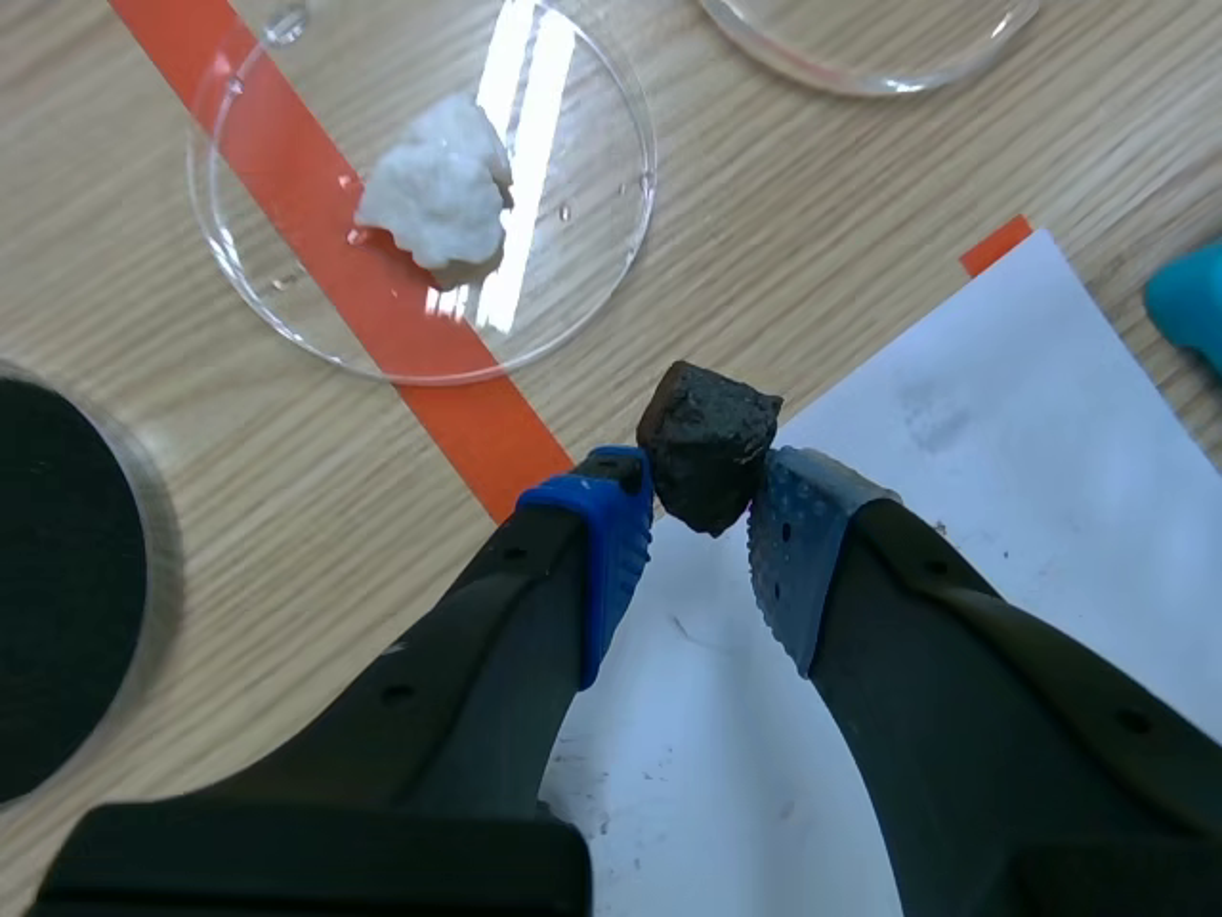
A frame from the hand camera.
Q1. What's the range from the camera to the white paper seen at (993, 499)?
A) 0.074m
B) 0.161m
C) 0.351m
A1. B) 0.161m

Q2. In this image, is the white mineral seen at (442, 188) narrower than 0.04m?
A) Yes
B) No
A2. A) Yes

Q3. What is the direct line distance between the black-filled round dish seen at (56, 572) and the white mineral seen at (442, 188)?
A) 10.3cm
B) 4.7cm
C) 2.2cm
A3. A) 10.3cm

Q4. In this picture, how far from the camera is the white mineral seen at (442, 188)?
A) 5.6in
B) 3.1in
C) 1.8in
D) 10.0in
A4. A) 5.6in

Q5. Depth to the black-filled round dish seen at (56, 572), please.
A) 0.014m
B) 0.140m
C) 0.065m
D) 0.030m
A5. B) 0.140m

